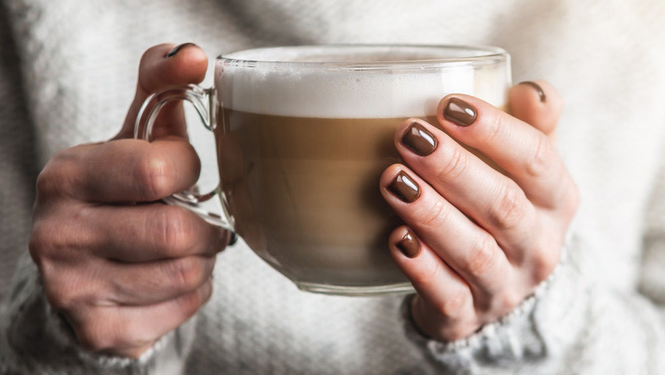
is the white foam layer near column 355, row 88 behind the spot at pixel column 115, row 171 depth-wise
No.
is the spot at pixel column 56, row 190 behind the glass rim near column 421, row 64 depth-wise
Yes.
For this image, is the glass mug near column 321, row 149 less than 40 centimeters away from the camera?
Yes.
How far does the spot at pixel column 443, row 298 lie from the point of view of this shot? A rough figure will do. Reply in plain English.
The z-distance from the camera to the spot at pixel column 443, row 298 is 36 centimeters.
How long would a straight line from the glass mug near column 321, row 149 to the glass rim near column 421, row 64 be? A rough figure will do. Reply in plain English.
The glass mug near column 321, row 149 and the glass rim near column 421, row 64 sit about 5 centimeters from each other.
